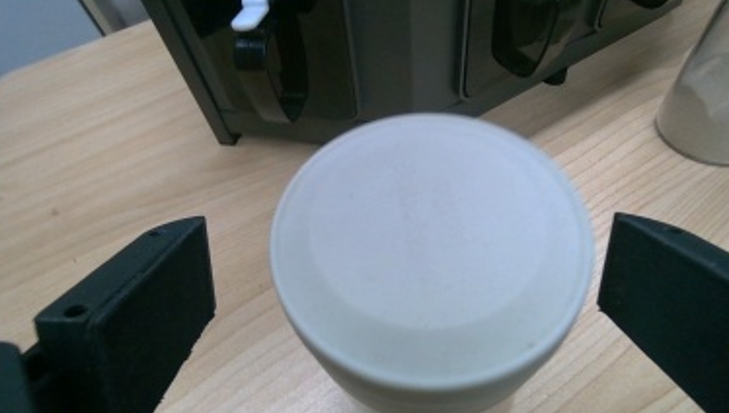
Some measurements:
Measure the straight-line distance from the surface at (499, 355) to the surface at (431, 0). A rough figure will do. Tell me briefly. Estimated: 6 inches.
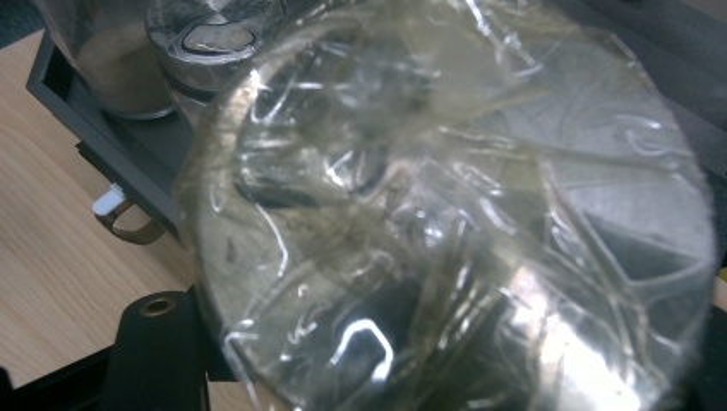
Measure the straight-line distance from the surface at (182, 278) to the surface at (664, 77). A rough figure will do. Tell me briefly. Estimated: 70 inches.
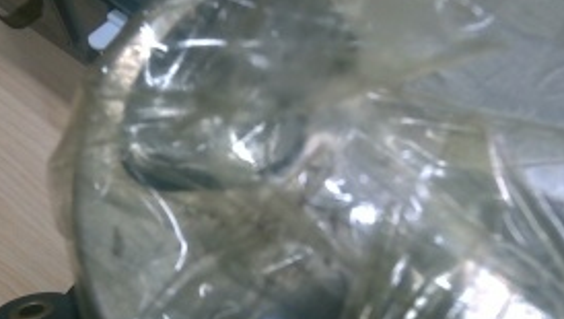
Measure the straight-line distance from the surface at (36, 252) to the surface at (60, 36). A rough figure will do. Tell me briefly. Estimated: 6 inches.
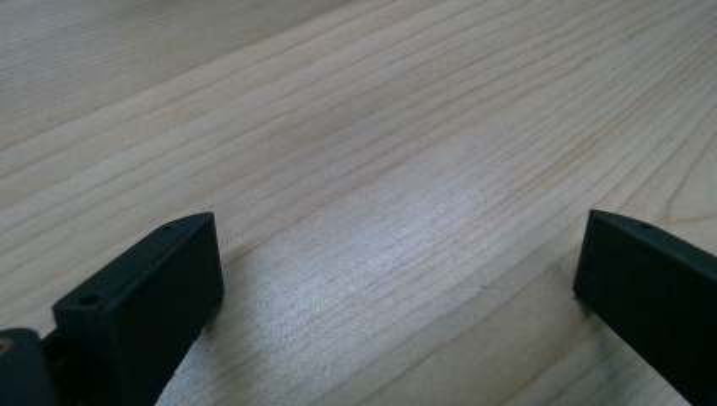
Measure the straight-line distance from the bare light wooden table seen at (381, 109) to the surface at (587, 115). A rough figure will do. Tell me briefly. Estimated: 3 inches.
